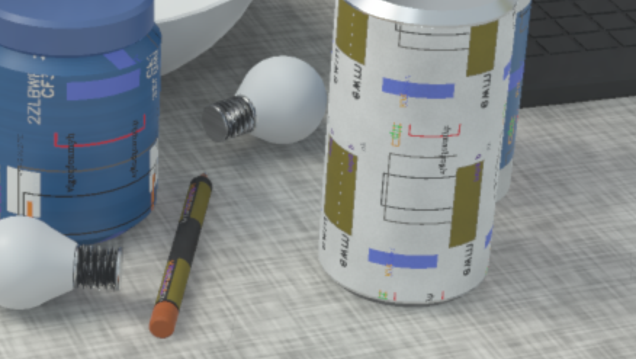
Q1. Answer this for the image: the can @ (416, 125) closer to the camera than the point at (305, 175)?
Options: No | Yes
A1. Yes

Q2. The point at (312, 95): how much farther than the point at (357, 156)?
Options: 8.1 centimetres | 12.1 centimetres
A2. 12.1 centimetres

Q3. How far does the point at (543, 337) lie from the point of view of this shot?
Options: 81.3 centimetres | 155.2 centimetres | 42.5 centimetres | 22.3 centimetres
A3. 81.3 centimetres

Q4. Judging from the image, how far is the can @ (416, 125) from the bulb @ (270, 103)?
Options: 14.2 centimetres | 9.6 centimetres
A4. 14.2 centimetres

